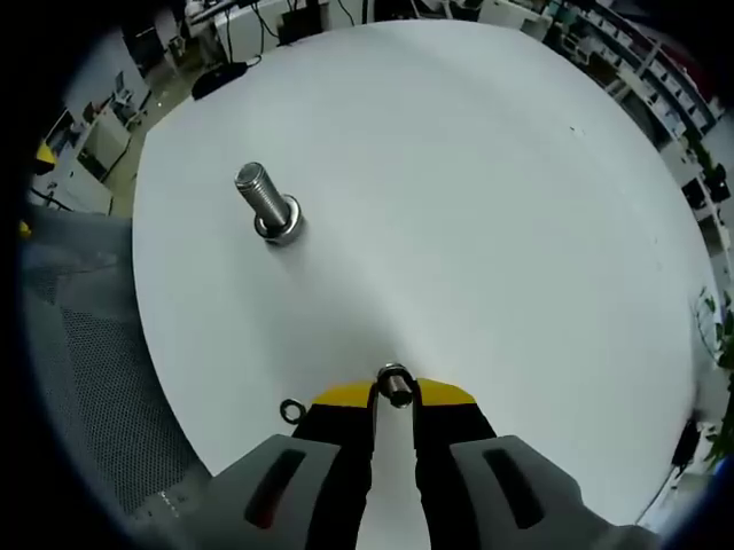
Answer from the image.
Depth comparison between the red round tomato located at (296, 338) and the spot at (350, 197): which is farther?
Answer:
Red round tomato not visible.
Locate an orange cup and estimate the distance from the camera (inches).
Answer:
No orange cup visible.
Any small silver washer in view?
Answer:
Yes.
